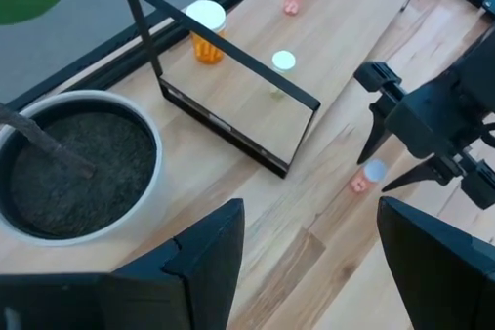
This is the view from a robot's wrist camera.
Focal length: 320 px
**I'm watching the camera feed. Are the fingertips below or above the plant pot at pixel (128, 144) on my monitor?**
Below

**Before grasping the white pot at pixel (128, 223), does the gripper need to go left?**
Yes

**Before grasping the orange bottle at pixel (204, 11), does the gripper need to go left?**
Yes

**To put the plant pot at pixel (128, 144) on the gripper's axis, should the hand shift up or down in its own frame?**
down

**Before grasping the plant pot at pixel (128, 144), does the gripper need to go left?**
Yes

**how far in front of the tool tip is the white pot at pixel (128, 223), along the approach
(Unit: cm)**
12.1

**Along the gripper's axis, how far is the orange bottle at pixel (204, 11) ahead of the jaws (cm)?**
30.0

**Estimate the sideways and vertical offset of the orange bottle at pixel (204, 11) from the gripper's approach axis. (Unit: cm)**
left by 10.1, then up by 9.0

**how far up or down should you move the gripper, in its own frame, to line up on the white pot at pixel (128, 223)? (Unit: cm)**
down by 7.9

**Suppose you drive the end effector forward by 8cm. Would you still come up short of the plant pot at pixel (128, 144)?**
Yes

